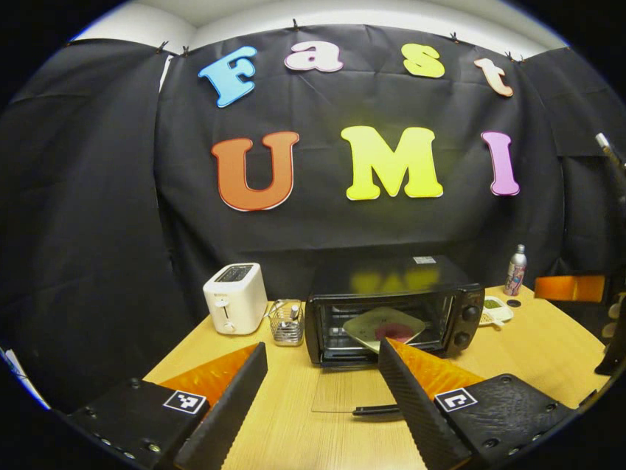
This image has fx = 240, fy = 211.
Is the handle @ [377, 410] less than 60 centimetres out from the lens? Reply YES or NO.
YES

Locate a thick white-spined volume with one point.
can't see any thick white-spined volume

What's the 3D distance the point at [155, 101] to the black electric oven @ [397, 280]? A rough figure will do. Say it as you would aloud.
one hundred two centimetres

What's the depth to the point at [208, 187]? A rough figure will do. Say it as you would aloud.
seventy-two centimetres

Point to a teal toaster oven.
teal toaster oven not visible

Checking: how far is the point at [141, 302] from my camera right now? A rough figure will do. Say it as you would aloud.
fifty-eight centimetres

